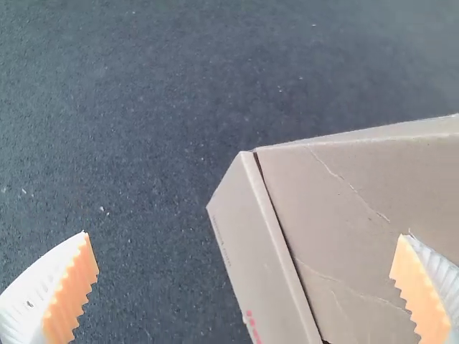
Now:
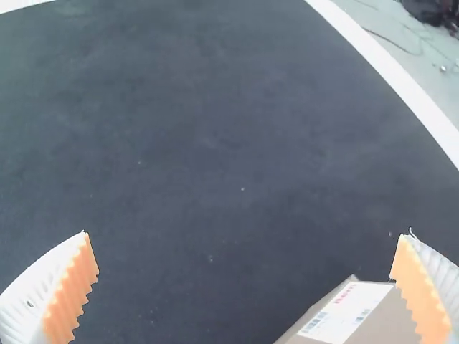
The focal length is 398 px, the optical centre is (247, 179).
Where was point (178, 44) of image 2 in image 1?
out of view
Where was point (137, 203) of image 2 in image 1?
[191, 24]
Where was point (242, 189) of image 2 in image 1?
[312, 27]
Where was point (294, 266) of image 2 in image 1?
[371, 116]
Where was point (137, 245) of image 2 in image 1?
[188, 67]
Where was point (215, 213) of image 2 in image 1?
[283, 44]
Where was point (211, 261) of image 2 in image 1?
[278, 93]
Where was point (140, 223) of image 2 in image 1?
[193, 44]
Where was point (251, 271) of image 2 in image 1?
[325, 111]
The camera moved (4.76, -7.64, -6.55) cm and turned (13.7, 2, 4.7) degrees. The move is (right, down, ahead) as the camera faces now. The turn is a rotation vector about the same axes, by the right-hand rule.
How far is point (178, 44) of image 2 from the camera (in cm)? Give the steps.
Match in image 1: out of view, so can't triangulate
Depth ≈ 59.7 cm
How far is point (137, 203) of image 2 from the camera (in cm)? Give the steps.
Match in image 1: (191, 24)
Lens distortion: too large to triangulate
Depth ≈ 40.3 cm
